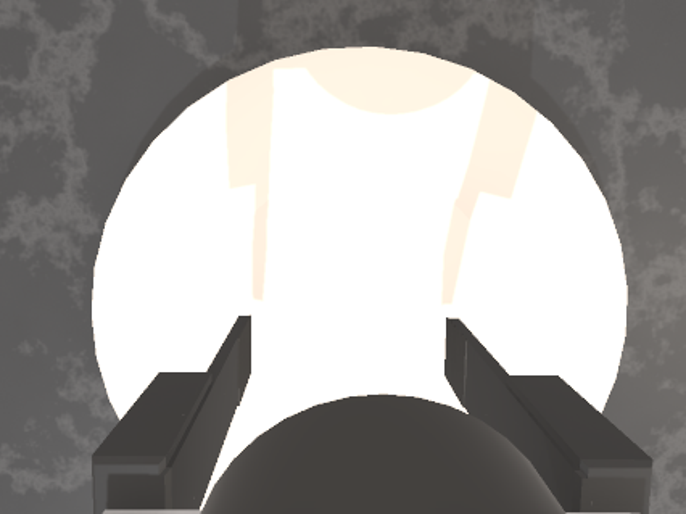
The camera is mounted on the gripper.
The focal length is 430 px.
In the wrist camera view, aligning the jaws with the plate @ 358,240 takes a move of 5 millimeters right and 37 millimeters up.
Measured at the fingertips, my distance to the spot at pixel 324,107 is 92 millimeters.
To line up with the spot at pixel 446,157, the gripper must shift right.
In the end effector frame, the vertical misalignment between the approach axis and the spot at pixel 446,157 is 72 millimeters up.
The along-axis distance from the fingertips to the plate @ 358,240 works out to 19 millimeters.
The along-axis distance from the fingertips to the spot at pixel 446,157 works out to 13 millimeters.
